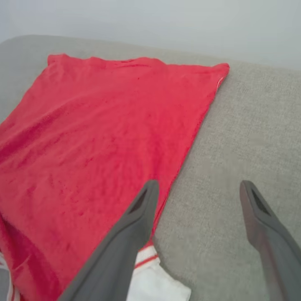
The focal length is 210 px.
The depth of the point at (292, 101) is 10 inches.
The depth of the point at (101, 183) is 11 inches.
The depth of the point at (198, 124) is 11 inches.
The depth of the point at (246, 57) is 19 inches.
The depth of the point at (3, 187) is 13 inches.
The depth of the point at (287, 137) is 9 inches.
